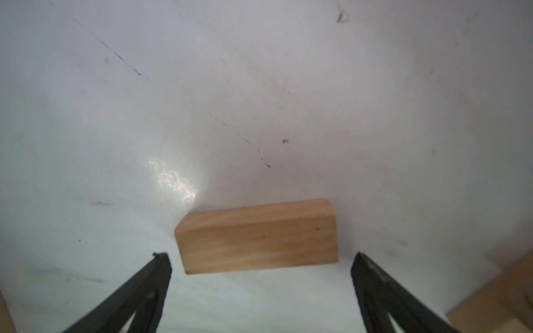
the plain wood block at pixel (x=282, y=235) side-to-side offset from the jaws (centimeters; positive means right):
+1.1
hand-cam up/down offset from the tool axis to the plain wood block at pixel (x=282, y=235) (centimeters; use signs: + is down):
-2.1
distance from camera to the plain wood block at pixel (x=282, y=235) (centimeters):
8.3
